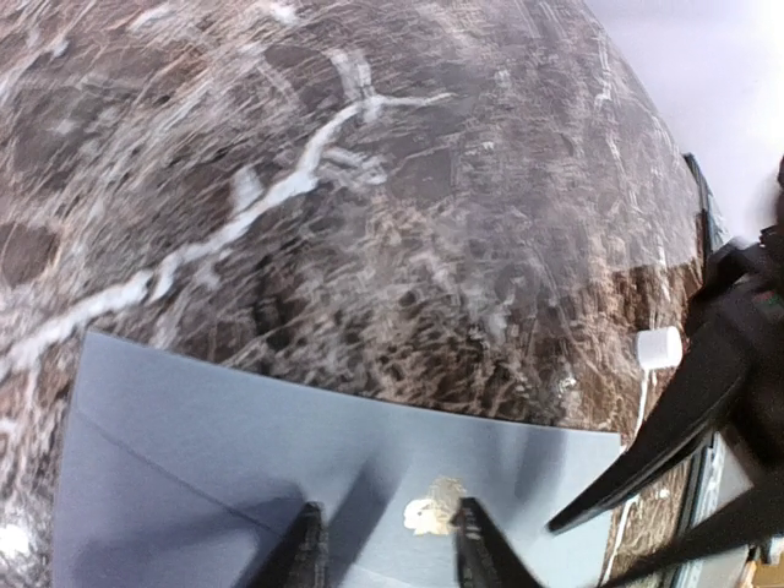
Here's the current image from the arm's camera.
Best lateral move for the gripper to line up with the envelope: left.
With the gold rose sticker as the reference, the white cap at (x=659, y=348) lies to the right in the picture.
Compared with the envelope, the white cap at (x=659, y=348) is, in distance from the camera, farther.
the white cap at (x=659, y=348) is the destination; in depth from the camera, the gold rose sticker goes farther
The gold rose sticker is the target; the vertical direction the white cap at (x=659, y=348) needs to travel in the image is down.
